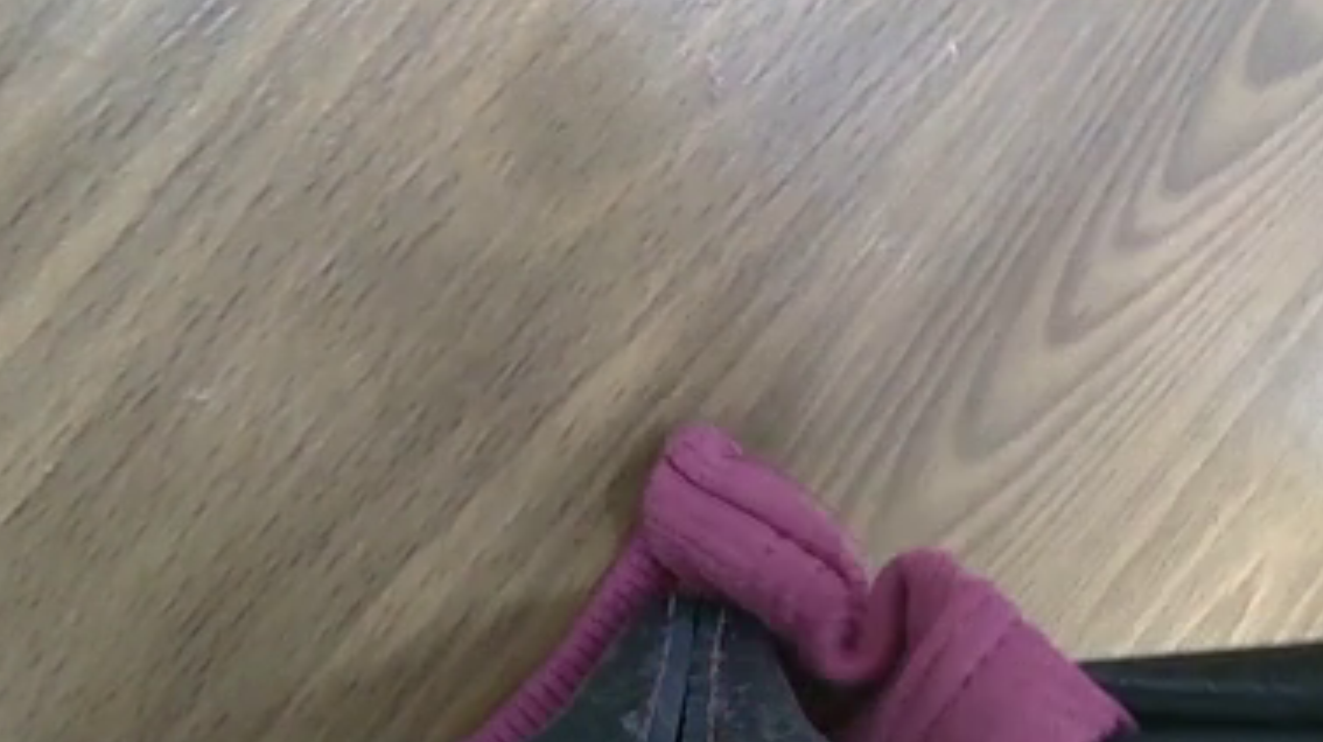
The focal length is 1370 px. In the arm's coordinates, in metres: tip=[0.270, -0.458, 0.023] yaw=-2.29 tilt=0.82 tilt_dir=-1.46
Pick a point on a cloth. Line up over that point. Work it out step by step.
Cloth: at (971, 715)
Where the gripper would land: (697, 623)
Offset right in the picture ≈ 0.000 m
Offset up in the picture ≈ 0.006 m (measured parallel to the ground, though from here the point appears below the landing spot)
Picture right, in the arm's axes = (cos(yaw), sin(yaw)) = (cos(-2.29), sin(-2.29)) = (-0.659, -0.752)
Picture up, in the arm's axes = (-sin(yaw), cos(yaw)) = (0.752, -0.659)
Move = offset right * picture right + offset up * picture up = 0.000 * (-0.659, -0.752) + 0.006 * (0.752, -0.659) = (0.005, -0.004) m
Target = tip + move = (0.270, -0.458) + (0.005, -0.004) = (0.275, -0.462) m
Length of the move = sqrt(0.005^2 + (-0.004)^2) = 0.006 m
Lined up already (within 0.02 m)? 0.006 < 0.02, so yes
